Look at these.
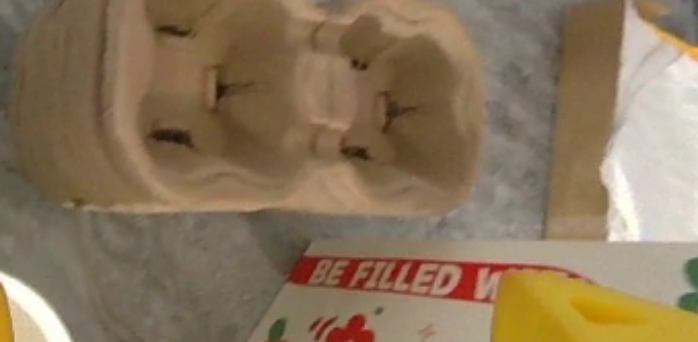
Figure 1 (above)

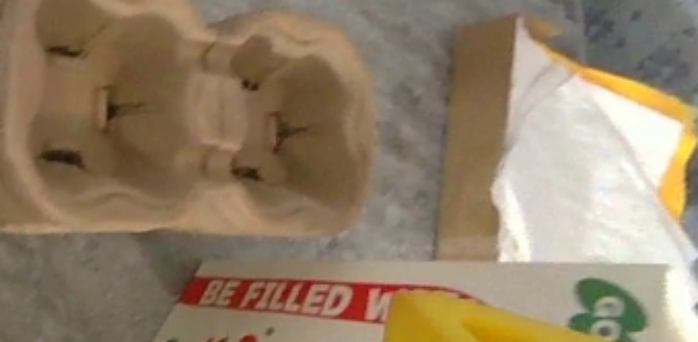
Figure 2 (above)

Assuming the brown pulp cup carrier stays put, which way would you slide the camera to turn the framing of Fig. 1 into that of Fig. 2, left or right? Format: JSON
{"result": "right"}
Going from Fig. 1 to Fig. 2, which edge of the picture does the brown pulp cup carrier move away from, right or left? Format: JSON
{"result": "right"}
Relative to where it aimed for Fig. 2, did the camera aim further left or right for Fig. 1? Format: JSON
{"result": "left"}
